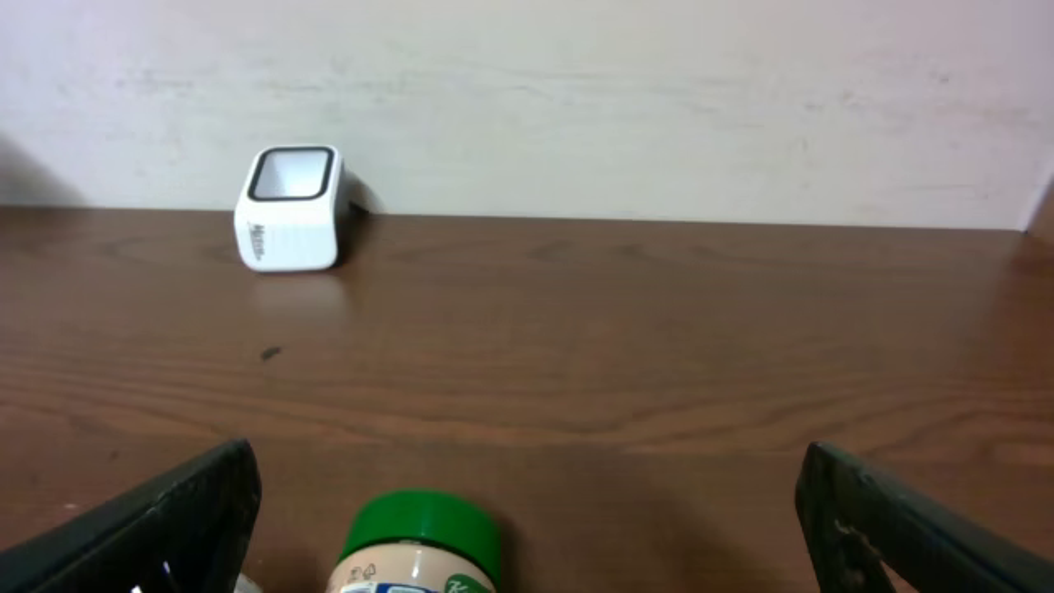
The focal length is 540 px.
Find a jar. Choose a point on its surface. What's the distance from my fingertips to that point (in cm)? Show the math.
Where the fingertips would meet: at (520, 490), depth ≈ 9.5 cm
Jar: at (422, 549), depth ≈ 19.3 cm
Forward = object depth - fingertip depth = 19.3 - 9.5 = 9.8 cm
Right of the fingertips ≈ -3.6 cm
Down from the fingertips ≈ 5.7 cm
Total distance = sqrt(forward^2 + right^2 + down^2) = sqrt(9.8^2 + (-3.6)^2 + 5.7^2) = 11.9 cm
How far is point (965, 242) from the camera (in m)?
0.58
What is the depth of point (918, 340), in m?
0.42
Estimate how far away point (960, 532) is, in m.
0.07
